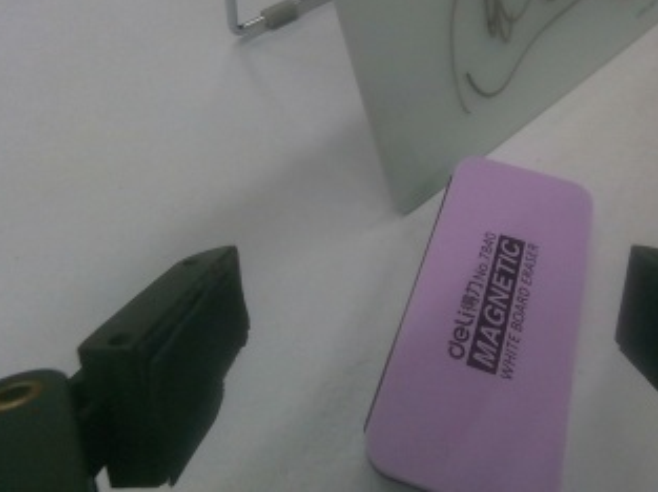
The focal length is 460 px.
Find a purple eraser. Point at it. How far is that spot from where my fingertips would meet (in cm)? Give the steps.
Where the fingertips would meet: pixel (423, 270), depth: about 11.4 cm
Purple eraser: pixel (467, 425), depth: about 12.1 cm
Ahead = object depth - fingertip depth = 12.1 - 11.4 = 0.7 cm
Right of the fingertips: about 1.2 cm
Down from the fingertips: about 4.2 cm
Total distance = sqrt(ahead^2 + right^2 + down^2) = sqrt(0.7^2 + 1.2^2 + 4.2^2) = 4.4 cm
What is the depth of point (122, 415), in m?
0.06
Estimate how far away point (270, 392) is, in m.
0.15
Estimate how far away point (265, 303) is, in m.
0.17
